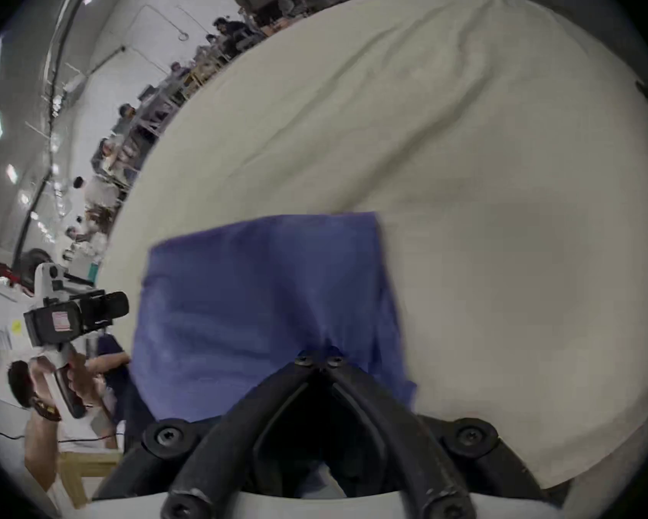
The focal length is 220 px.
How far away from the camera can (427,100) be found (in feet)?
0.50

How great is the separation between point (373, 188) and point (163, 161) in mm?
786

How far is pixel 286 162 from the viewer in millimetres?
207

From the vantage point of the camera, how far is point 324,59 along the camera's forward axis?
10.96 inches

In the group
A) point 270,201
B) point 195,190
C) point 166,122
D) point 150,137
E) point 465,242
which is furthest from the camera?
point 150,137

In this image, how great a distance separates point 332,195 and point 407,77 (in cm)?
17.3

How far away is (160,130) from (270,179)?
195.6 cm

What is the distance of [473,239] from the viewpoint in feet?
0.35

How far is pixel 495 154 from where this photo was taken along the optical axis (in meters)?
0.11

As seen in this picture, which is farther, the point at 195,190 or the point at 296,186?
the point at 195,190

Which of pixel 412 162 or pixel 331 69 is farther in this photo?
pixel 331 69

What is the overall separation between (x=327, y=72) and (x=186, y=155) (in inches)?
15.27

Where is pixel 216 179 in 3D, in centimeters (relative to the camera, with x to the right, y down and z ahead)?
(-15.5, -11.5, 27.6)

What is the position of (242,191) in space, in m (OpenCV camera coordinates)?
(-0.092, -0.076, 0.227)

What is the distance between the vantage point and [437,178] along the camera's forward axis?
12.9 cm

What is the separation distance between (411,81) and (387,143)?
0.334ft

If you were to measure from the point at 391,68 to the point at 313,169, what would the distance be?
179mm

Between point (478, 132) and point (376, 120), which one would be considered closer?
point (478, 132)

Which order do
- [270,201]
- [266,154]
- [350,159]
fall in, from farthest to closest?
[266,154]
[270,201]
[350,159]

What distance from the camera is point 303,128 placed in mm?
217

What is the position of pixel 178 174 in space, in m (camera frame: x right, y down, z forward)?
(-0.329, -0.190, 0.395)

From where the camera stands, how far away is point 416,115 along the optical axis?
0.499ft

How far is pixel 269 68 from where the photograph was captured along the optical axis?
1.312 ft
